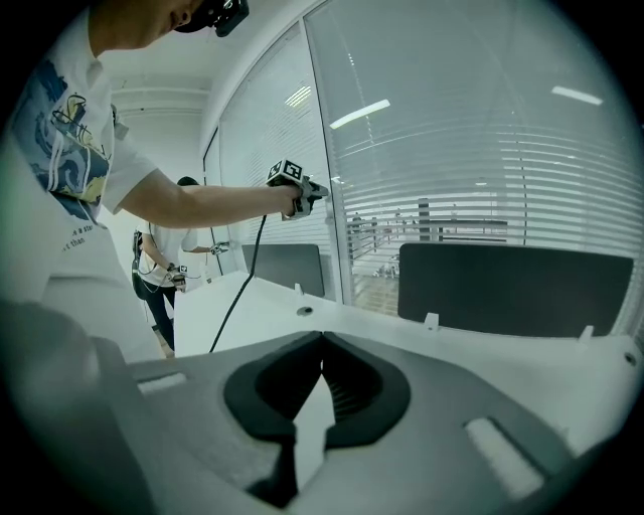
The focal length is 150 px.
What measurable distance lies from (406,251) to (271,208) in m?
0.377

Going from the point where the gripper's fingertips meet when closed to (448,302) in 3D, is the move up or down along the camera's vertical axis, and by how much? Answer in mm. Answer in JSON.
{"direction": "down", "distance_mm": 76}

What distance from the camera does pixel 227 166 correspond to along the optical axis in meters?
1.105

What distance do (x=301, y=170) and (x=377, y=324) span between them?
52.8 cm

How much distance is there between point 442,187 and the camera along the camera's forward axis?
317 mm

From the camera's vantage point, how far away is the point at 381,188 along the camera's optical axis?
42.4 centimetres

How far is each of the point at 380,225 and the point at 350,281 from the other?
0.776 feet

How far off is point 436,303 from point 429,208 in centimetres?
26.4

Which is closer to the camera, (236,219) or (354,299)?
(236,219)

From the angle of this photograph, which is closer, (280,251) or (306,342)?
(306,342)

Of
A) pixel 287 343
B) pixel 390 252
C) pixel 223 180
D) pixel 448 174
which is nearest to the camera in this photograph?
pixel 287 343

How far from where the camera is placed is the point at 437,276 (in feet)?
1.142

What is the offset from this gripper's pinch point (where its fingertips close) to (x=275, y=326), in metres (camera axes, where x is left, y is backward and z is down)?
(0.167, -0.413, 0.210)

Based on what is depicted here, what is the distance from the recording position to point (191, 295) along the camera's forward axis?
0.861 meters

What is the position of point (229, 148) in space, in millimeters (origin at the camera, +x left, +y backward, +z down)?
(793, -1024, -922)

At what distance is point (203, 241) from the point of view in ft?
6.750

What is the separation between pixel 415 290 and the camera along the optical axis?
1.293 feet

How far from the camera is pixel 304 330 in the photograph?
0.484 meters

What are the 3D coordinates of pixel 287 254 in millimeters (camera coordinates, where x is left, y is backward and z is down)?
(173, -741, -3)

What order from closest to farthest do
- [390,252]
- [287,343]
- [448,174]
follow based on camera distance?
[287,343], [448,174], [390,252]

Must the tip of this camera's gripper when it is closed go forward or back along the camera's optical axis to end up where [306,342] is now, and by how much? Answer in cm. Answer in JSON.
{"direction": "back", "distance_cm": 2.0}

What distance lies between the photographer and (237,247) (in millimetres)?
1250

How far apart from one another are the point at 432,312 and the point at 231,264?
1728 millimetres

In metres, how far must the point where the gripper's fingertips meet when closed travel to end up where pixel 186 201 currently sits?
0.327

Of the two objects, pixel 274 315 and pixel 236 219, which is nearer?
pixel 236 219

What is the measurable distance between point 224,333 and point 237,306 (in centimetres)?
20.9

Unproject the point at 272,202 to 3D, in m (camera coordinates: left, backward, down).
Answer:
(0.122, -0.350, -0.129)
